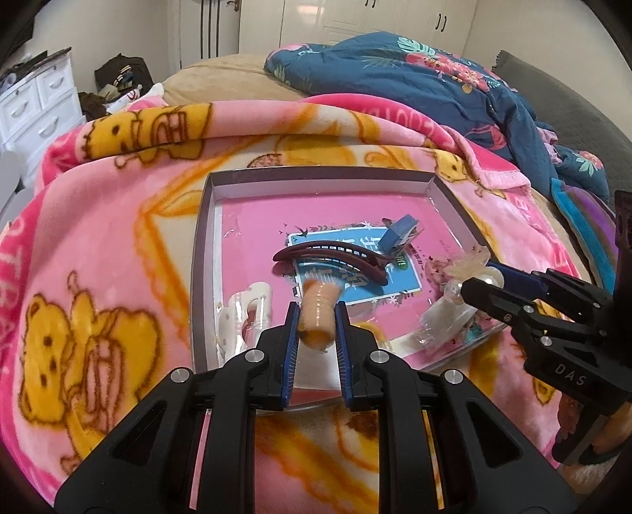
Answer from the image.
Operator: Figure out whether the shallow grey-rimmed box at 316,173 or the dark red hair clip at 336,255 is nearer the camera.
Robot: The dark red hair clip.
Operator: The blue clip at 399,235 is it farther from camera than the dark blue floral quilt at 454,87?
Robot: no
Operator: between the spot at pixel 348,119 and the spot at pixel 327,227 which is further from camera
Robot: Farther: the spot at pixel 348,119
Operator: Which one is closer up, the spot at pixel 131,354 or the spot at pixel 505,216?
Robot: The spot at pixel 131,354, it seems.
Operator: How far is the spot at pixel 131,354 away from the dark red hair clip at 336,255?
Robot: Somewhere around 8.0 inches.
Operator: In this picture, how far from the camera is the spot at pixel 218,304?
Robot: The camera is 7.4 inches from the spot at pixel 218,304.
